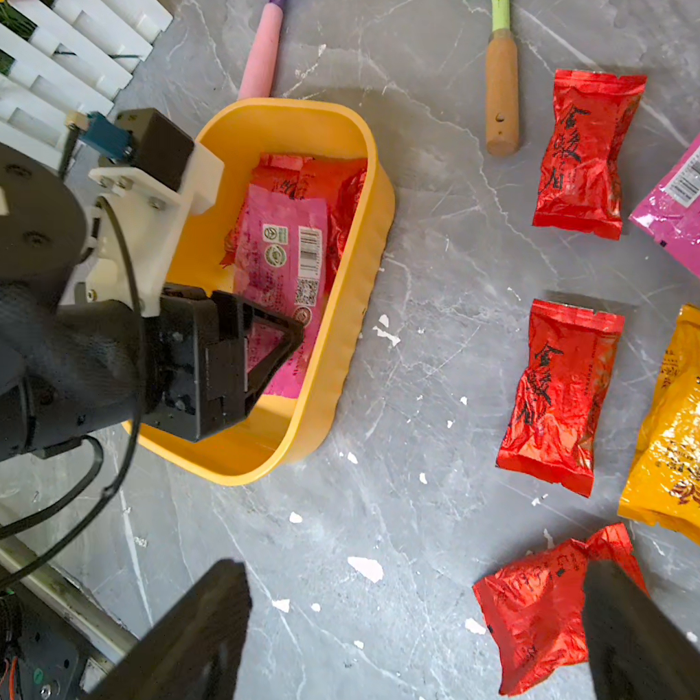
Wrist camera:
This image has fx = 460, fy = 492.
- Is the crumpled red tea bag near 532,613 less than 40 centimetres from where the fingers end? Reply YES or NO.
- YES
